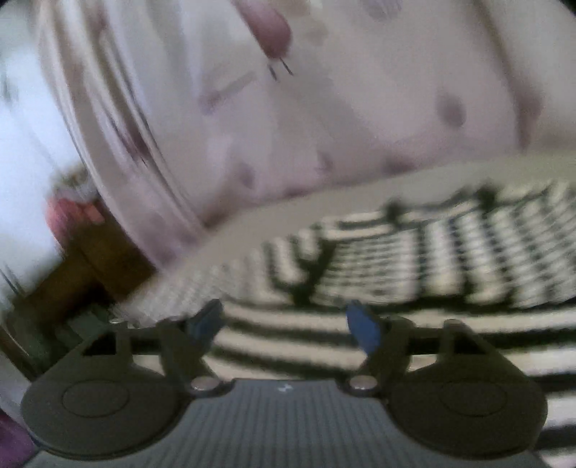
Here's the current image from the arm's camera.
Input: Is the distance from the camera to the spot at pixel (x=341, y=279) smaller than the distance from the camera to the spot at pixel (x=440, y=72)? Answer yes or no.
Output: Yes
Input: Is it more than 80 cm from the camera to the spot at pixel (x=414, y=117)? Answer yes or no.
Output: No
Input: How far is the spot at pixel (x=443, y=352) from where the picture was taken?
Output: About 6.2 cm
Input: How far into the scene is the spot at pixel (x=406, y=139), counting from the camera?
Output: About 44.8 cm
Input: Of the spot at pixel (x=506, y=305) and the spot at pixel (x=414, y=183), is the latter farther from the camera? Answer yes or no.
Output: Yes
